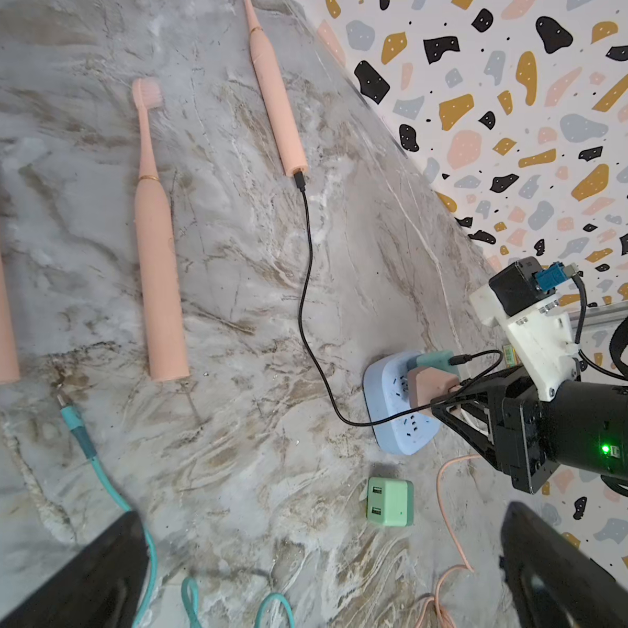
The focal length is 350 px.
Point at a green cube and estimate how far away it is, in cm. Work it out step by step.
Pixel: (389, 493)
Opposite edges: (367, 501), (413, 503)
Span in the image = √((413 − 367)² + (503 − 501)²) = 46 px
Physical span ≈ 4.8 cm
Distance = focal length × physical span / span in the image = 350 × 4.8 / 46 = 36.5 cm
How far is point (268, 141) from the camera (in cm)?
35.6
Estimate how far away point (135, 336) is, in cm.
24.3
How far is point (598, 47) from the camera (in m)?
0.42
